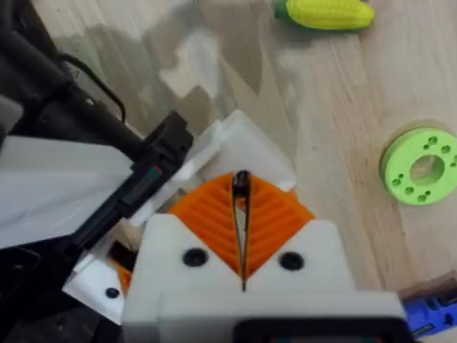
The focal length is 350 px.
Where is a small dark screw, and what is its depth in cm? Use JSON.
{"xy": [290, 260], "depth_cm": 14.8}
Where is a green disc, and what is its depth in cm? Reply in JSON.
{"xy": [424, 162], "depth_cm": 39.6}
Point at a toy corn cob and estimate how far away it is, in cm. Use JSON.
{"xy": [337, 20], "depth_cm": 31.7}
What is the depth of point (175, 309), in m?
0.102
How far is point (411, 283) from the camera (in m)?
0.464
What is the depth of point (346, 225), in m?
0.430
